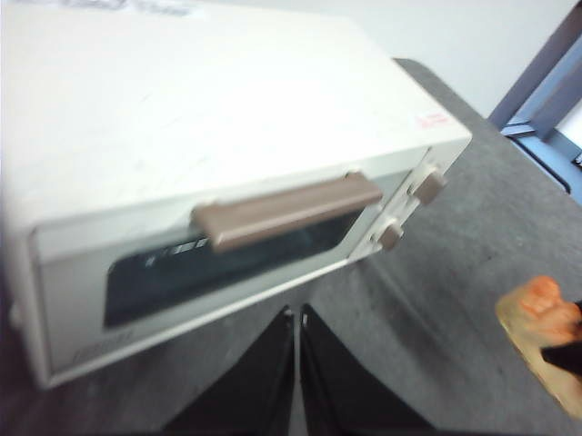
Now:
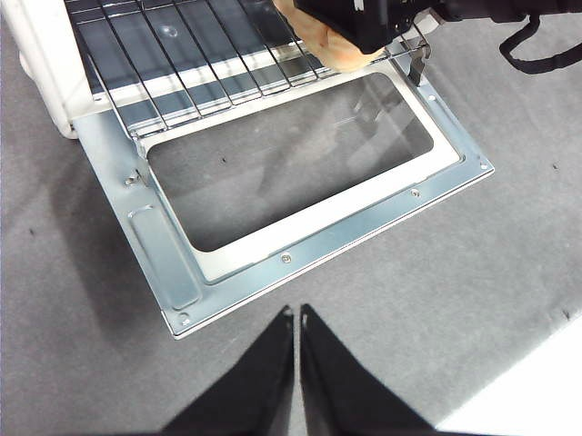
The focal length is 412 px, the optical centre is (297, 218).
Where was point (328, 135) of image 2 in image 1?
hidden
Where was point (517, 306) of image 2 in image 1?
out of view
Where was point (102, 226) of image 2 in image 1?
out of view
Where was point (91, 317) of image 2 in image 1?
out of view
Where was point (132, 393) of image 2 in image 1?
out of view
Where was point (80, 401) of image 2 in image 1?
out of view
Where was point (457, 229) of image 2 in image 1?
out of view
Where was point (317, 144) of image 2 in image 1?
hidden
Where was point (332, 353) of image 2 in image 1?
on the gripper
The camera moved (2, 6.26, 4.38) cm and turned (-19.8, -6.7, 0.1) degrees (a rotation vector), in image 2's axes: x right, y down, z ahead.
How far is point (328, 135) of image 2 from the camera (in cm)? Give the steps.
Same point in image 1: hidden, so can't triangulate
Depth by eye: about 38.1 cm
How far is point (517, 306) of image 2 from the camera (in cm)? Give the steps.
Same point in image 1: out of view, so can't triangulate
Depth by eye: about 36.2 cm
